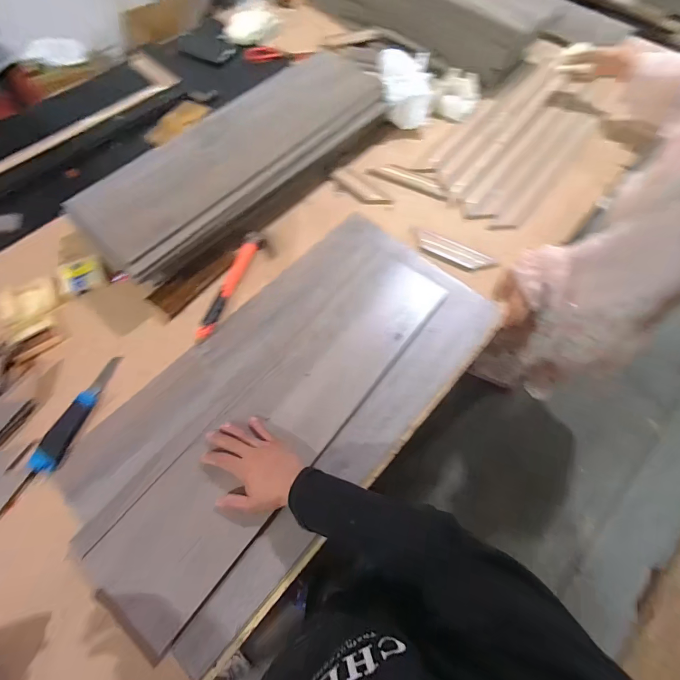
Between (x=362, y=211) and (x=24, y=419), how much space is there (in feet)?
2.339

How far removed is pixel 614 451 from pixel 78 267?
1.937 metres

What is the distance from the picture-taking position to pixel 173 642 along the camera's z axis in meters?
0.438

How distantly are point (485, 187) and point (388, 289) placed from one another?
35.6 cm

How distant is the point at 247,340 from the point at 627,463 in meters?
1.647

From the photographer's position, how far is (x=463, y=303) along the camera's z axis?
657 millimetres

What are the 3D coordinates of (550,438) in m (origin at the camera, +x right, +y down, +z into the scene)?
(0.794, 0.370, 1.322)

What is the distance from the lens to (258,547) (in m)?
0.497

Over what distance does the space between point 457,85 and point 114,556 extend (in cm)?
115.8

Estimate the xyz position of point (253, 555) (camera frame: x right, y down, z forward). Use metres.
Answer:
(-0.121, 0.304, 0.494)

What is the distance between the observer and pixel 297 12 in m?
1.028

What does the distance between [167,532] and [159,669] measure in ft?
0.511

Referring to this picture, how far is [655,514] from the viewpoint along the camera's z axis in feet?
4.347

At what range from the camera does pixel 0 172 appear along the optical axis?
73.3 centimetres

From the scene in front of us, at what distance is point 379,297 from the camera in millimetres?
656

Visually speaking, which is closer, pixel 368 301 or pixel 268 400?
pixel 268 400

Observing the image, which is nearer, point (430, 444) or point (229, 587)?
point (229, 587)

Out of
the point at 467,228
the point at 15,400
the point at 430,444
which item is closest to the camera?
the point at 15,400

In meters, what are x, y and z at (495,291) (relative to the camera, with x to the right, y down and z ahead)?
(0.302, -0.094, 0.683)

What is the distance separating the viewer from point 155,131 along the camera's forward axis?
0.790 meters

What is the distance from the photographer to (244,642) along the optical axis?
45.1 cm

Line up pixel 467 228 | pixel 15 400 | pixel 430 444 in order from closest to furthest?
pixel 15 400 < pixel 467 228 < pixel 430 444

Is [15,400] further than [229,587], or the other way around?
[15,400]
